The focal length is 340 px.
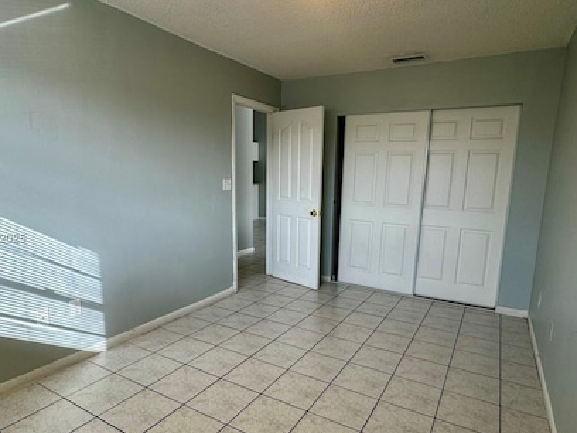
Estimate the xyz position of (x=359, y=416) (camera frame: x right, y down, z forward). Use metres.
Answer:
(0.41, 1.15, 1.84)

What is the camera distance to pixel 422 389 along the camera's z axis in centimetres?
209

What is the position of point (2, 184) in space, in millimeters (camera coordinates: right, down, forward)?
(-1636, -168, 2009)

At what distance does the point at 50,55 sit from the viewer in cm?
222

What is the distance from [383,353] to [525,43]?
2.85 meters

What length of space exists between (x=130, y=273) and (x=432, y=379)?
238 centimetres

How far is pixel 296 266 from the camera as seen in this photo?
4.19 meters

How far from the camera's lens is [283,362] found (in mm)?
2393

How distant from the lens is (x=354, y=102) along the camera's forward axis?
398cm

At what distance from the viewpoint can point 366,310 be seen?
339 centimetres

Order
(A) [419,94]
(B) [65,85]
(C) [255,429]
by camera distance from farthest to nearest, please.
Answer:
1. (A) [419,94]
2. (B) [65,85]
3. (C) [255,429]

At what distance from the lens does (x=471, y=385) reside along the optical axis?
6.98ft

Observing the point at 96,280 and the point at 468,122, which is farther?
the point at 468,122

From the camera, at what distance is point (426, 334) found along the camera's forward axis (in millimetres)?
2858

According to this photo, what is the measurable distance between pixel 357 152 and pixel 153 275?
2.59 metres

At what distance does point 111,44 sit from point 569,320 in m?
3.35

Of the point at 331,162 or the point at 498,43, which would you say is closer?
the point at 498,43

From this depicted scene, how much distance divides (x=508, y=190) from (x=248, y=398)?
9.90 ft

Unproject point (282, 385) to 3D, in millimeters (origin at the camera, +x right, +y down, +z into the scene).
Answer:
(-36, 1105, 2122)

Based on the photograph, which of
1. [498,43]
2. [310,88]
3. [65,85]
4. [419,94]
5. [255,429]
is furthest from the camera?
[310,88]

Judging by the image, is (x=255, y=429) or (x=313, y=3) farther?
(x=313, y=3)

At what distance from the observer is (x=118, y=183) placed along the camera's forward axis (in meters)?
2.62

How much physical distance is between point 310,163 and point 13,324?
2.95m
